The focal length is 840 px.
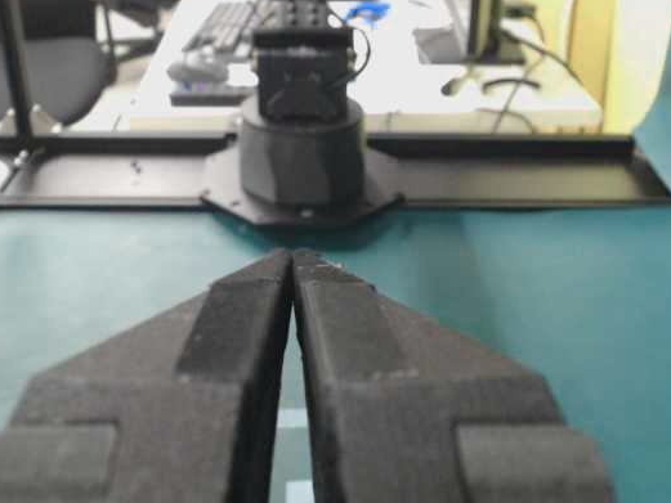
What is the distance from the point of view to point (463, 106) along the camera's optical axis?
1.08m

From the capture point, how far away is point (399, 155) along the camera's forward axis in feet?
3.07

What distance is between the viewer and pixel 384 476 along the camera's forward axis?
0.239 feet

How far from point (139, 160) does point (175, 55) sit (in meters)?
0.39

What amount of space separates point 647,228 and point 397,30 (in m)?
0.71

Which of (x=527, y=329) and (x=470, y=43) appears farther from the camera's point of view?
(x=470, y=43)

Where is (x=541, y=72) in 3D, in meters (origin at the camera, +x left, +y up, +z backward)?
(-0.295, 0.257, -1.207)

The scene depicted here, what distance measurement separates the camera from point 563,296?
0.69 m

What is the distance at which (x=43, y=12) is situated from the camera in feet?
6.47

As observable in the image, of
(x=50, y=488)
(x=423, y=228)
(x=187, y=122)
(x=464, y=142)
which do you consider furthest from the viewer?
(x=187, y=122)

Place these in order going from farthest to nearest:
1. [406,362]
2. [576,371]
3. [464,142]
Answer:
[464,142]
[576,371]
[406,362]

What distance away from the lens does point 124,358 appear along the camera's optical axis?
9.0 cm

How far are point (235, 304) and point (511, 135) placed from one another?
0.86 m

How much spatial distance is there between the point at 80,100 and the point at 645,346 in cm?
143.0

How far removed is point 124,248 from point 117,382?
69.1 centimetres

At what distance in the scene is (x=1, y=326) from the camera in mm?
648

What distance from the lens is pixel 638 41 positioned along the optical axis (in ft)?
5.59

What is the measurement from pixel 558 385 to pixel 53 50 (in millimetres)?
1740

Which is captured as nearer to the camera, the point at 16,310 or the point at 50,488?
the point at 50,488

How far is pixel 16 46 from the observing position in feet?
2.92

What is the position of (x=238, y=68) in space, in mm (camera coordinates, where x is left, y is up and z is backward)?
(141, 268, -1221)

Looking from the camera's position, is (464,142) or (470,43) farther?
(470,43)

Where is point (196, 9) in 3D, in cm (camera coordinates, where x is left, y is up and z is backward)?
(25.1, 43.7, -150.2)
